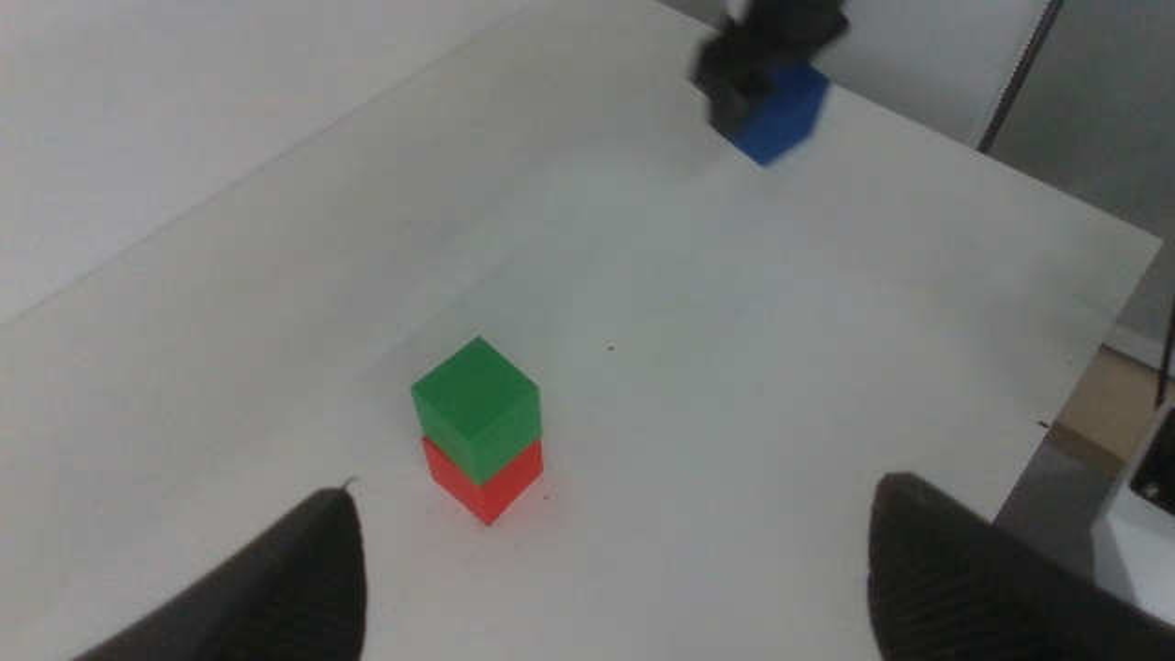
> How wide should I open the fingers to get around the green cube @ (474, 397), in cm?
around 6.3 cm
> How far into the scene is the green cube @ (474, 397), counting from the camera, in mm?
around 445 mm
